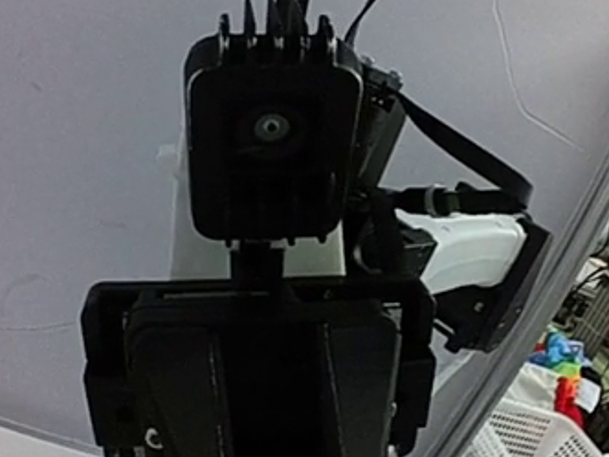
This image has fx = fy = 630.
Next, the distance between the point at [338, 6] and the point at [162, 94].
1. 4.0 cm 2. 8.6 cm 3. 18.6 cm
3. 18.6 cm
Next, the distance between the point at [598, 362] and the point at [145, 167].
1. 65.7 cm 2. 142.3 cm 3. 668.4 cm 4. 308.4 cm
4. 308.4 cm
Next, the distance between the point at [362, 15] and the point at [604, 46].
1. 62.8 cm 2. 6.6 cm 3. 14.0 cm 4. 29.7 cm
4. 29.7 cm
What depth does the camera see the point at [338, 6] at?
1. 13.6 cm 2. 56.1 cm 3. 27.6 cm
2. 56.1 cm
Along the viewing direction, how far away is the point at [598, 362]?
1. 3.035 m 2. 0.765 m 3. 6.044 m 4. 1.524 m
1. 3.035 m
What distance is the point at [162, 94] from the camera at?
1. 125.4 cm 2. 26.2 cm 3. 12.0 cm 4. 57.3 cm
4. 57.3 cm
